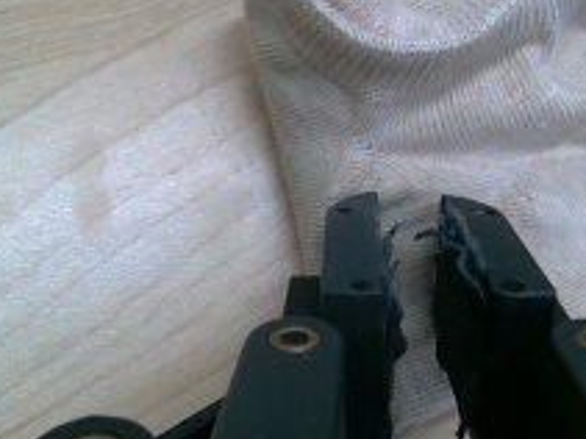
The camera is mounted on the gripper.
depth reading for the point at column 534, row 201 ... 10.5 centimetres
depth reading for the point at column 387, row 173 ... 10.1 centimetres
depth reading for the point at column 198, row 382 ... 10.5 centimetres
